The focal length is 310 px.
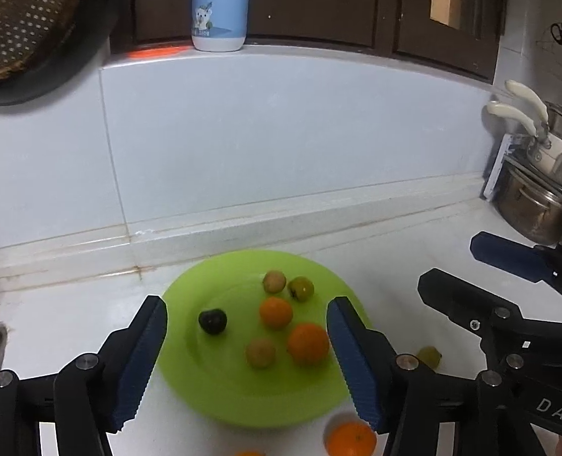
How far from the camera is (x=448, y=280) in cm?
12.8

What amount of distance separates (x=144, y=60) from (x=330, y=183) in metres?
0.287

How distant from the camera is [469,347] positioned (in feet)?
0.991

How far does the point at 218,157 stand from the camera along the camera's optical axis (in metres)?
0.335

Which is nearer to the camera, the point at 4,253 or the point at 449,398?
the point at 449,398

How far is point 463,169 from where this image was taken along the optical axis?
1.809 ft

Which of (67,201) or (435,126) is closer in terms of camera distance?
(67,201)

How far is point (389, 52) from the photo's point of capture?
408mm

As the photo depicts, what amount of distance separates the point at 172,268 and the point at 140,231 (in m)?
0.063

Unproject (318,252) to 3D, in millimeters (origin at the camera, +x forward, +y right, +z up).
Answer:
(420, 52, -34)

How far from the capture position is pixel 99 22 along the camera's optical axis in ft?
0.602

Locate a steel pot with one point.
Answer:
(528,203)

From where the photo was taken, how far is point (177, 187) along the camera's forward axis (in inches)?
13.19

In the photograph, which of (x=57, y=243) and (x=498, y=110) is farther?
(x=498, y=110)

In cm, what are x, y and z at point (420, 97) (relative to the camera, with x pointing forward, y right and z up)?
(40.0, 21.4, 19.1)

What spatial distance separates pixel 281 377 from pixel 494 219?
0.563 meters

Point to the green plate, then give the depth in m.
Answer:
(251, 394), 0.244 m

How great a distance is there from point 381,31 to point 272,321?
43.0cm

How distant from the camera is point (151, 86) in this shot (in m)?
0.258
